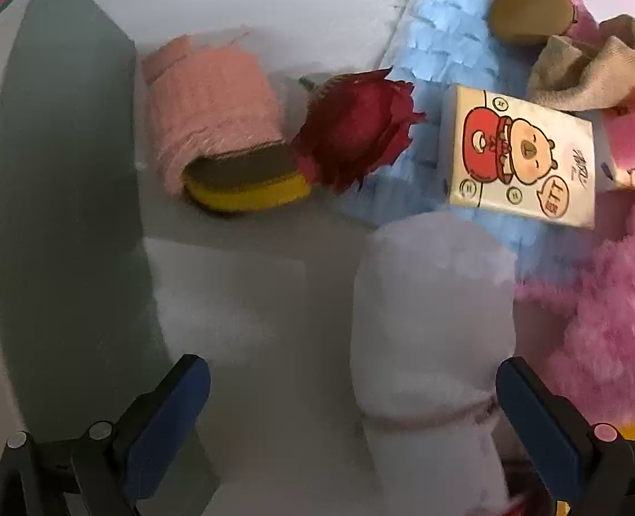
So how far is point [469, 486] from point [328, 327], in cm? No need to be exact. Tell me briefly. Somewhere around 9 centimetres.
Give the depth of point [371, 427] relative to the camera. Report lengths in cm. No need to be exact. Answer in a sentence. Point [371, 427] sits about 10 centimetres away.
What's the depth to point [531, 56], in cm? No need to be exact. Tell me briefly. Roughly 14 centimetres from the viewpoint.
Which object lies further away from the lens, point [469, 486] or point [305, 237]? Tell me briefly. point [305, 237]
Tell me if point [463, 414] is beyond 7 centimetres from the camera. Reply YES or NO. YES
